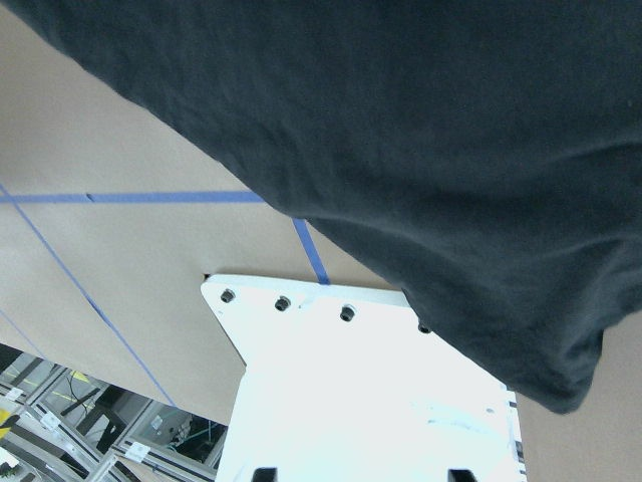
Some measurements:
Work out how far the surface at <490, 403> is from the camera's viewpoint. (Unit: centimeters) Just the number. 33.7
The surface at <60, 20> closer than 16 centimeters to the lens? Nope
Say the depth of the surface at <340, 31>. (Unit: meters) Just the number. 0.220
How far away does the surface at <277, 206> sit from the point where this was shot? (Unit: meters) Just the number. 0.301
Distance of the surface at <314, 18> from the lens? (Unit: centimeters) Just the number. 22.2
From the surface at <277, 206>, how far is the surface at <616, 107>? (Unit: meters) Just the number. 0.190
